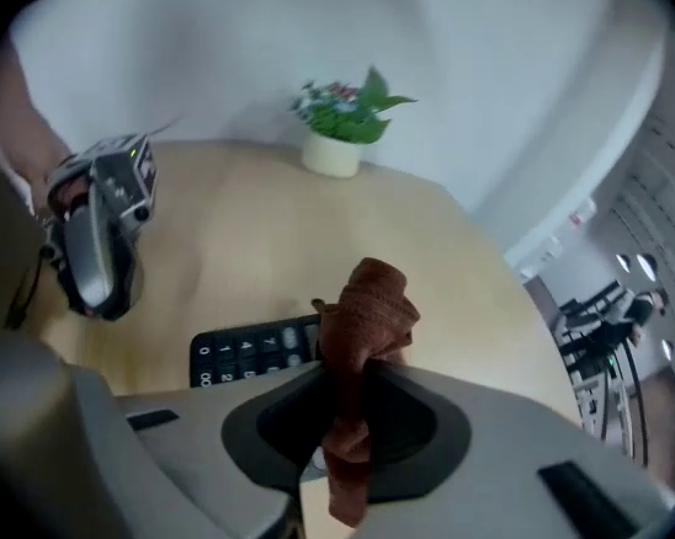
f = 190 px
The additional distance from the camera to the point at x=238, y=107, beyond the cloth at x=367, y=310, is 21.1 cm.
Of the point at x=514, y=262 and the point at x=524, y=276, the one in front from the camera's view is the point at x=514, y=262.
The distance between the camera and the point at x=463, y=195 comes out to 70.7 cm.
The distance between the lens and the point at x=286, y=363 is 12.7 cm.
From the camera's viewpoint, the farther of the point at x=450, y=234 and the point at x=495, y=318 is the point at x=450, y=234.
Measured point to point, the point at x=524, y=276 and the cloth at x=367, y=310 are 199.4 cm apart.
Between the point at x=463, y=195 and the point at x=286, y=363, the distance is 94.2 cm.
